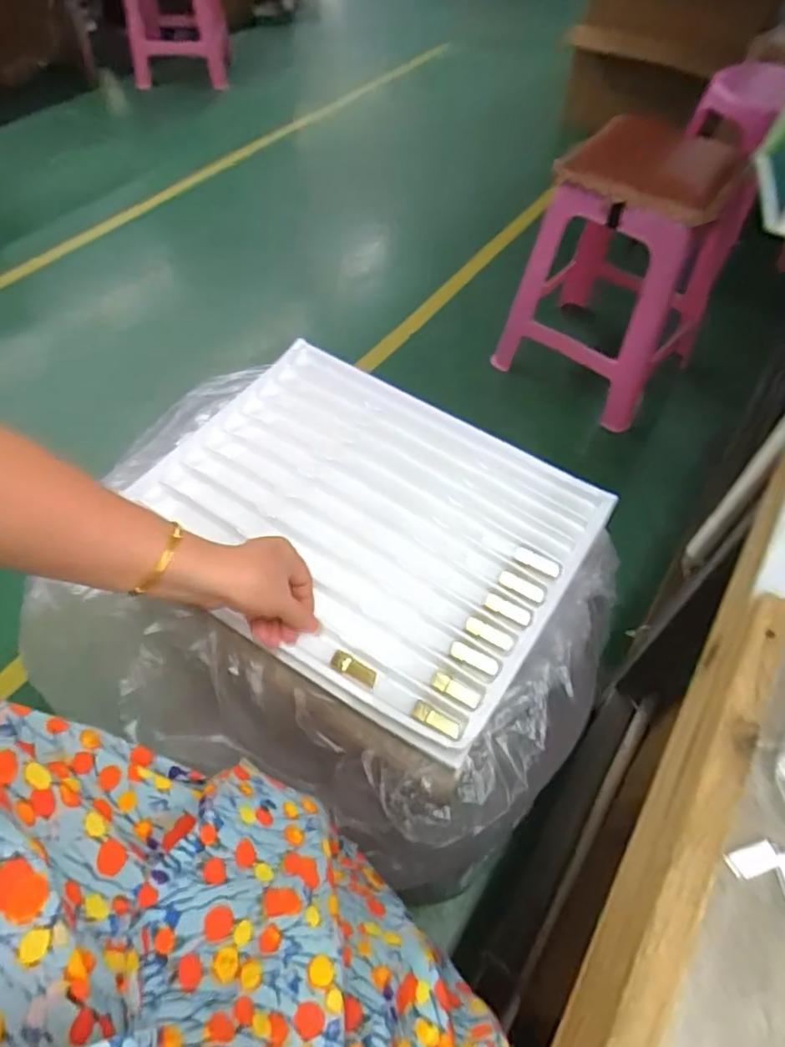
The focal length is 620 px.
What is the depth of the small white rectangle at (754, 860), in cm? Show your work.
Edges: (724, 860), (784, 860)
True span ≈ 2.9 cm
Span in the image = 784 − 724 = 60 px
Depth = focal length × true span ÷ span in the image = 620 × 2.9 ÷ 60 = 30.0 cm
